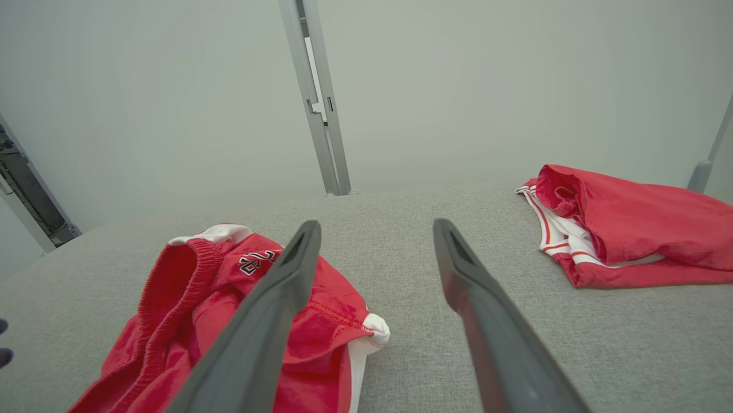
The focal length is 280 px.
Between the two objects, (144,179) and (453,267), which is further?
(144,179)

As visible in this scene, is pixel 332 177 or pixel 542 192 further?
pixel 332 177

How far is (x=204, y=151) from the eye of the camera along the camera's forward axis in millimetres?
805

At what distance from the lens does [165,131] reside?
788 mm

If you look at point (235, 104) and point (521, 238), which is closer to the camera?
point (521, 238)

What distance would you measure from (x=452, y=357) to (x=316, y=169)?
2.159 feet

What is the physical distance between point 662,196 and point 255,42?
790 millimetres

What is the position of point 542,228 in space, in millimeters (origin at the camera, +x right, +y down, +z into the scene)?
(202, 27, 324)

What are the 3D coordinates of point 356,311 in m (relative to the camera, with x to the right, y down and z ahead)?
(-0.007, 0.080, 0.213)

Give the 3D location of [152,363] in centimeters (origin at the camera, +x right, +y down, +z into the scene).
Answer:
(-16.2, 12.1, 20.9)

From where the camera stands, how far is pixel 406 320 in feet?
0.792

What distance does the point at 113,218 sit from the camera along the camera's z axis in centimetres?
95.2

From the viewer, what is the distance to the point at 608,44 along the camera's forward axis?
23.28 inches

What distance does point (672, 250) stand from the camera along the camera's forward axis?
23.4cm

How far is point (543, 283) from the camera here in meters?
0.255

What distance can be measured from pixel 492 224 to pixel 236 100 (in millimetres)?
689

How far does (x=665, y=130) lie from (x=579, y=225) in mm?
654

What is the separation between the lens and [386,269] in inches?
11.71

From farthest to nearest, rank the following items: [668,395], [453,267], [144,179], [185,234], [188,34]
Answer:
1. [144,179]
2. [188,34]
3. [185,234]
4. [668,395]
5. [453,267]

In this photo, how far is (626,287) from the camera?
9.42 inches

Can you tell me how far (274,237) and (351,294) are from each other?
19.1 centimetres

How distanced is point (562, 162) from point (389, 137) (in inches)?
17.58

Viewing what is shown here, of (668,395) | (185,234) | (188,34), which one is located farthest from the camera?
(188,34)
